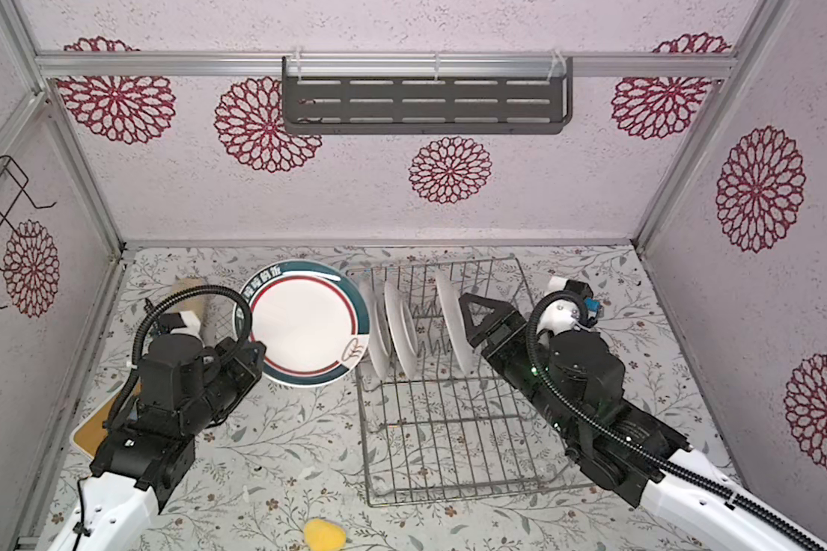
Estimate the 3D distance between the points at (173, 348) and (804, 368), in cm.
91.6
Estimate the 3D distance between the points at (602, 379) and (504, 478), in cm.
41.4
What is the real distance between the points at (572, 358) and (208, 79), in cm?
78.3
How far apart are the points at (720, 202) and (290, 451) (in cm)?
90.7
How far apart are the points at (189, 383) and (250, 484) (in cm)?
37.3
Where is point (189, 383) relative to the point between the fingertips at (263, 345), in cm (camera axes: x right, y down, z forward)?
-4.6, 2.4, -19.7
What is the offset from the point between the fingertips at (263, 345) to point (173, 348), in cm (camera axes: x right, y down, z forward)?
-6.5, -1.3, -19.5
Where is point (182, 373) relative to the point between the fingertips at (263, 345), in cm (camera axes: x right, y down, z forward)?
-5.1, 1.2, -20.7
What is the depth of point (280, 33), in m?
0.917
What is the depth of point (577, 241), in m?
1.262
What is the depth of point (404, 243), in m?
1.255
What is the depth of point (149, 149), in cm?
109.1
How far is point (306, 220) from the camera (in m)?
1.237
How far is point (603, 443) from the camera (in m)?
0.547
